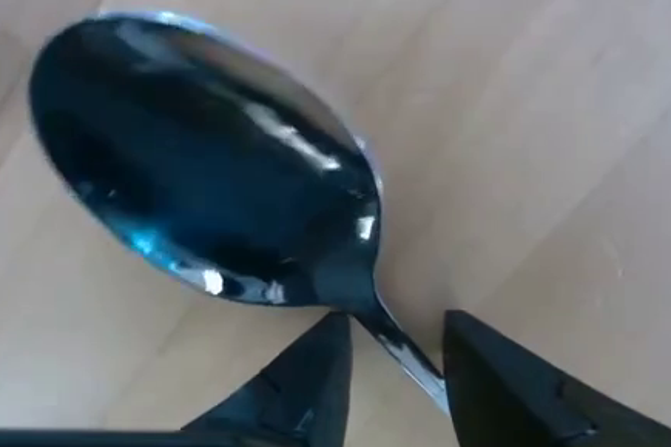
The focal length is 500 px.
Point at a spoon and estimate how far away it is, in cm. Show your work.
Pixel: (205, 162)
Opposite edges: (208, 294), (318, 97)
Span in the image = √((318 − 208)² + (294 − 97)²) = 226 px
Real span ≈ 4.2 cm
Distance from the camera = focal length × real span / span in the image = 500 × 4.2 / 226 = 9.3 cm
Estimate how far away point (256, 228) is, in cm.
9.1
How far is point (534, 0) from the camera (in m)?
0.088
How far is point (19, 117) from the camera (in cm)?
9.2
